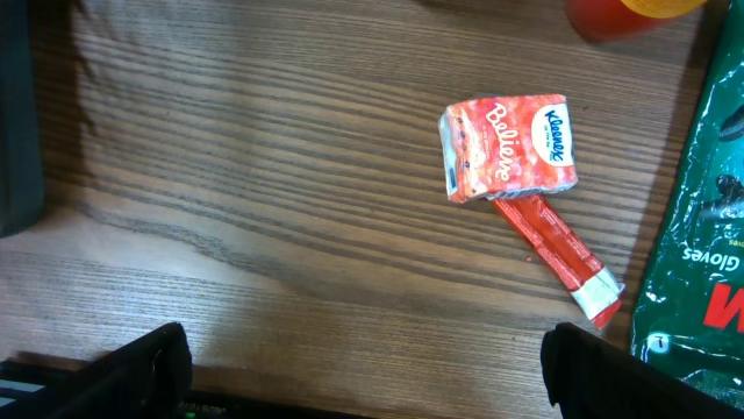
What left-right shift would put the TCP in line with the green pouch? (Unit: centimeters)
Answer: 20.8 cm right.
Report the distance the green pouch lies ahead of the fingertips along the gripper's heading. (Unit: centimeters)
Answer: 11.9 cm.
